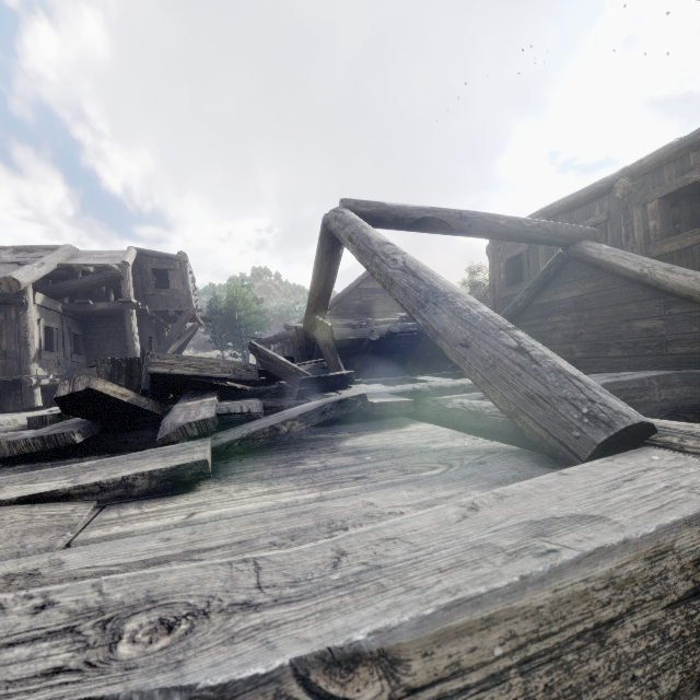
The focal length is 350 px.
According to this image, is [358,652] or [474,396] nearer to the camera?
[358,652]

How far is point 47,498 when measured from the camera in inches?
59.5

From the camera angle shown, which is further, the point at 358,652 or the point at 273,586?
the point at 273,586

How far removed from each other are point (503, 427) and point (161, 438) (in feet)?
7.53

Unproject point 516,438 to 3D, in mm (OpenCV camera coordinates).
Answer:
(1063, 561, 2230)

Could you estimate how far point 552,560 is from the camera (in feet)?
2.54

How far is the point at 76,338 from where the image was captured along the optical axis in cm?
1543

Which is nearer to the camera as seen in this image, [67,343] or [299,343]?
[299,343]

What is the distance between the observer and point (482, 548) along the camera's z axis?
0.85 m

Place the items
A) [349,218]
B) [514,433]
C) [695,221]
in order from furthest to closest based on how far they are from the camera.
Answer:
[695,221]
[349,218]
[514,433]

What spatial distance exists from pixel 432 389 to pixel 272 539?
4.77 meters

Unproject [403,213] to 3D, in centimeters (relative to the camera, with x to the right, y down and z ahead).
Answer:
(90, -231, 594)

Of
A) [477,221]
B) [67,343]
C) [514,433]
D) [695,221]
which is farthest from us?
[67,343]

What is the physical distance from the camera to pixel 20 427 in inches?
123

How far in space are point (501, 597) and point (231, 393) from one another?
11.9 feet

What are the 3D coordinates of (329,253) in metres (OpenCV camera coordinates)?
(-0.36, -1.70, 6.15)

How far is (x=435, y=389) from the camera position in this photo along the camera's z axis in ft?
18.4

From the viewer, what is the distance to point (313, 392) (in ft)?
11.8

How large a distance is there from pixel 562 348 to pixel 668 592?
7120mm

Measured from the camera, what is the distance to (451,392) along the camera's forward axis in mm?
5676

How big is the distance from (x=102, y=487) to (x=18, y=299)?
559 inches

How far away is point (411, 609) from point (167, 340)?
19.0 meters

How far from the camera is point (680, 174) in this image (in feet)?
23.8
